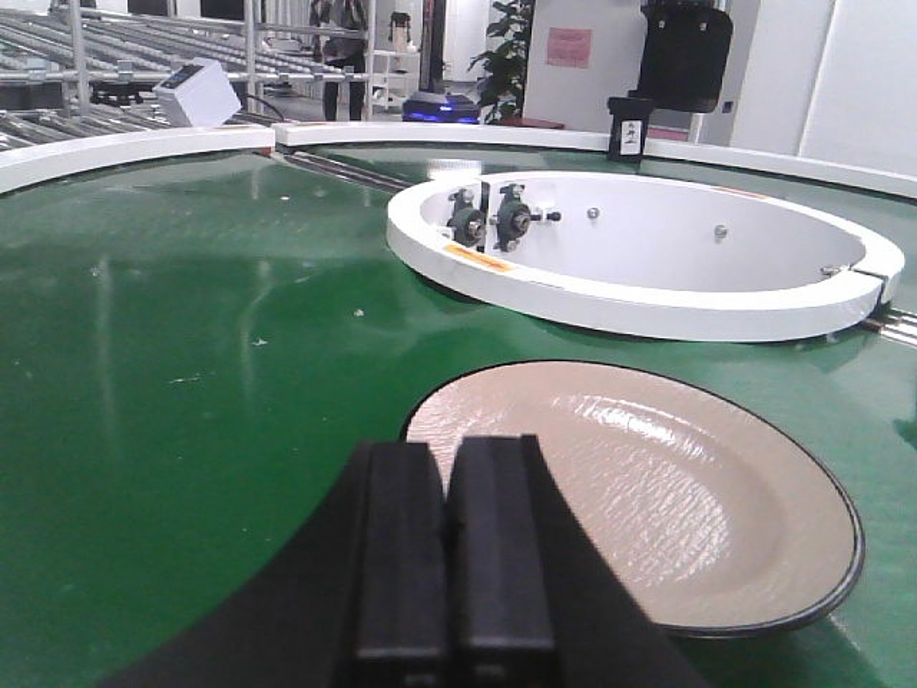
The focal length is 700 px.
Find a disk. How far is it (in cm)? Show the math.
Location: (645, 489)
Endpoints: (485, 369), (835, 606)
Apparent size = sqrt((835 - 485)^2 + (606 - 369)^2) = 423 px
Physical size ≈ 21.6 cm
Distance from the camera = focal length * physical size / apparent size = 700 * 21.6 / 423 = 35.7 cm
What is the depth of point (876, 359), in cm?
60.7
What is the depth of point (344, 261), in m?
0.746
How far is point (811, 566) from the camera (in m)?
0.299
